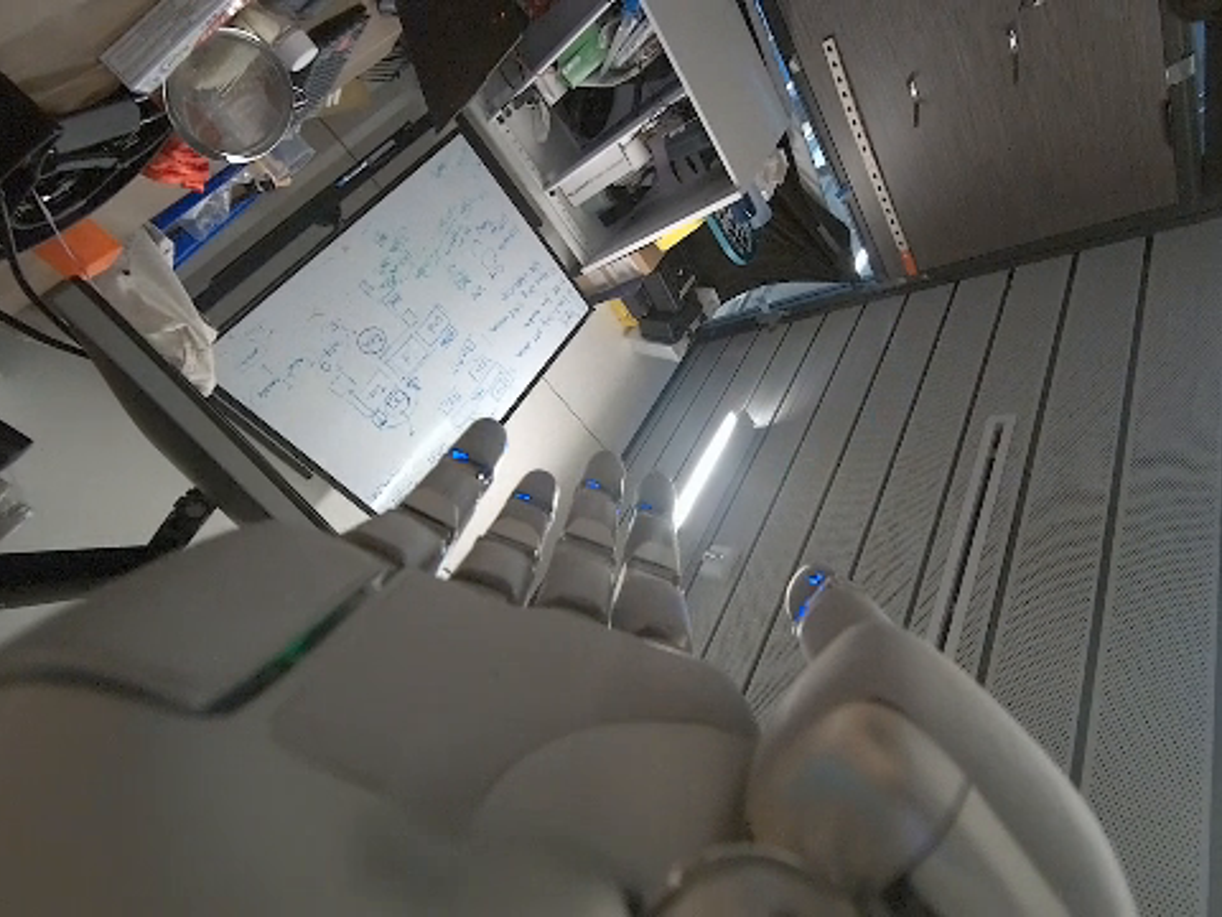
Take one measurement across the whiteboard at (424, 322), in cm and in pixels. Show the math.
Actual span ≈ 105.8 cm
Edge pixels: (289, 439), (532, 229)
Apparent span = √((532 − 289)² + (439 − 229)²) = 321 px
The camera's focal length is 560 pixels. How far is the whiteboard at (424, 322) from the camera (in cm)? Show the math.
Depth = focal length × actual span / apparent span = 560 × 105.8 / 321 = 184.6 cm
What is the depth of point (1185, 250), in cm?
168.0
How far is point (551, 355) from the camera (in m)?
2.212
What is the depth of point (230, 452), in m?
0.485
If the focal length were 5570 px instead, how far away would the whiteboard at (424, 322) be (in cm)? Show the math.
Depth = focal length × actual span / apparent span = 5570 × 105.8 / 321 = 1835.8 cm
